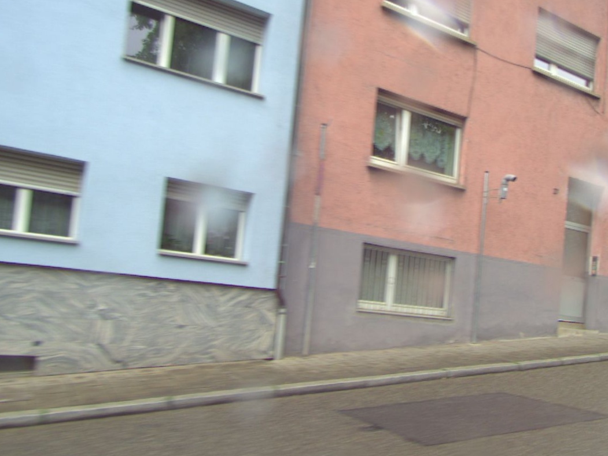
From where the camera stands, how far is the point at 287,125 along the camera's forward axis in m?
8.97

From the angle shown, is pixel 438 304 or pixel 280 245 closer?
pixel 280 245

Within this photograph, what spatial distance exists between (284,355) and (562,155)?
25.6 feet

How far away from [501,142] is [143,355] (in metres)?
7.98

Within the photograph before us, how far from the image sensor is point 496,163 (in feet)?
37.7

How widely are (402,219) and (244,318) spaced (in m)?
3.48

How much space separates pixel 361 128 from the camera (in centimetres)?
990

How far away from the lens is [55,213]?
7784 millimetres

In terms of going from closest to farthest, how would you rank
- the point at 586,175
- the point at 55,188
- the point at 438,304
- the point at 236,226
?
the point at 55,188, the point at 236,226, the point at 438,304, the point at 586,175

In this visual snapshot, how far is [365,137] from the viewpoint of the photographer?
9891 millimetres

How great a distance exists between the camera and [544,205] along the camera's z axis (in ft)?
39.8

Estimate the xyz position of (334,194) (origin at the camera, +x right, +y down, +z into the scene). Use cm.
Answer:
(51, -54, 960)

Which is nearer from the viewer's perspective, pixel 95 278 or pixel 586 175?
pixel 95 278

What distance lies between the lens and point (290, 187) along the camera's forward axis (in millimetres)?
9190

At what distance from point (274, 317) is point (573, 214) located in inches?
332

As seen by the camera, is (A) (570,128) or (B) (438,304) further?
(A) (570,128)

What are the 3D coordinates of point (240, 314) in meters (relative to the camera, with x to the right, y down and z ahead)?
(-0.96, 1.27, 8.68)

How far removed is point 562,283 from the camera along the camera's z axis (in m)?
12.8

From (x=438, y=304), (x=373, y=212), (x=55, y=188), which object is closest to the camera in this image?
(x=55, y=188)

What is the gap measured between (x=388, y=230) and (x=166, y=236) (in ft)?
12.8

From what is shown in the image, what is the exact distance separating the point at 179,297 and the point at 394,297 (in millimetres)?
4135

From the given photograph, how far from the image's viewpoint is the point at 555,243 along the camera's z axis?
40.3 feet

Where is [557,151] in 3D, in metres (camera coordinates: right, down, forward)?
(5.57, -1.60, 12.42)
